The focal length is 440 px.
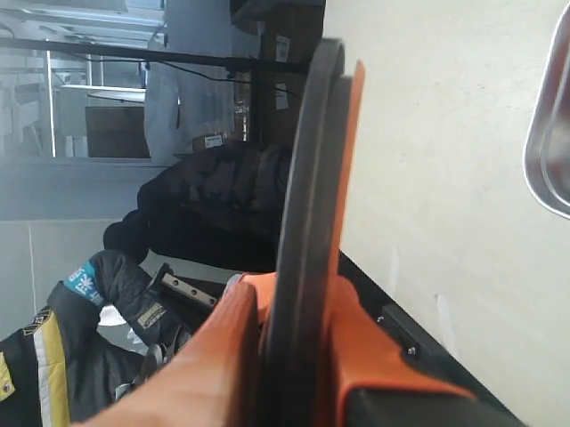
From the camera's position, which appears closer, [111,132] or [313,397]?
[313,397]

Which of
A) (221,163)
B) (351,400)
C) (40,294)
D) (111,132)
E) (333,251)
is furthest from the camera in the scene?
(111,132)

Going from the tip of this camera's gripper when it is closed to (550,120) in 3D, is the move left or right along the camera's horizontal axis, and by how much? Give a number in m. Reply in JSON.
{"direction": "right", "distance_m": 0.184}

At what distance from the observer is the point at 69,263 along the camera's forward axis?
61.48 inches

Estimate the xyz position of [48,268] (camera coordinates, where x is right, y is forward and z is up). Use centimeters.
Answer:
(-82.1, 154.7, -25.6)

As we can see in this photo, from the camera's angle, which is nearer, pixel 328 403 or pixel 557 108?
pixel 328 403

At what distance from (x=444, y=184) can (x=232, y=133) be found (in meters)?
1.634

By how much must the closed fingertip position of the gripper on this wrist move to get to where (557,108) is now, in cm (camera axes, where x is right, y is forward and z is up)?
(18.7, 18.5, 9.4)

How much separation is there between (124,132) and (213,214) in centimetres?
170.5

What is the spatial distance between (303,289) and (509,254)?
0.387 meters

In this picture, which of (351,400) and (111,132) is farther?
(111,132)

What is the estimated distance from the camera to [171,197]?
1.196 meters

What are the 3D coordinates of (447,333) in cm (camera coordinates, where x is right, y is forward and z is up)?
(18.3, 49.4, -15.4)

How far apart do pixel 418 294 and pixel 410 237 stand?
0.073 m

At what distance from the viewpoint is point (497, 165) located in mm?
428

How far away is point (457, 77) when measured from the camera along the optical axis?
48.9 cm

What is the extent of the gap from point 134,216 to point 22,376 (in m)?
0.628

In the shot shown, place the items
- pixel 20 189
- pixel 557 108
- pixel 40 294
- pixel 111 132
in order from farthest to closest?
1. pixel 111 132
2. pixel 20 189
3. pixel 40 294
4. pixel 557 108

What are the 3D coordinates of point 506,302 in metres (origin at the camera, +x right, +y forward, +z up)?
(0.209, 0.415, -0.100)

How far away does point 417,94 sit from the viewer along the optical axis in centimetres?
56.2

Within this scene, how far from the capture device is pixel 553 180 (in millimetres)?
314

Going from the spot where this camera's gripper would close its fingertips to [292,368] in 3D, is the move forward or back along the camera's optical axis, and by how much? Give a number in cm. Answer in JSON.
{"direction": "back", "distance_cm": 3.5}

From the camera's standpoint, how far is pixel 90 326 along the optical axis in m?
0.832

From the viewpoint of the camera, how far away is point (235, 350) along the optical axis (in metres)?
0.084

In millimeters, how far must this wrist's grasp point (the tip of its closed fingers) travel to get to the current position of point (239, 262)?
1414

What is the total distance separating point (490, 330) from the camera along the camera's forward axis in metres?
0.434

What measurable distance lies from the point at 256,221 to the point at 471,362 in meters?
0.847
